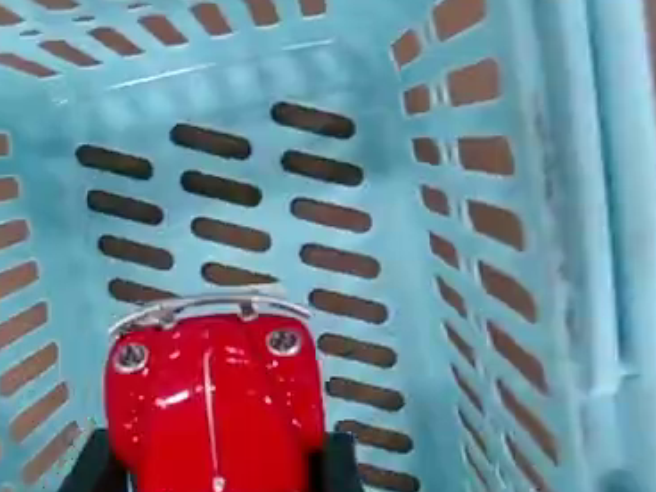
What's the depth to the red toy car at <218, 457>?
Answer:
12.5 cm
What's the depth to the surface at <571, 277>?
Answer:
14.9 cm
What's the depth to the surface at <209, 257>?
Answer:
32.2 cm
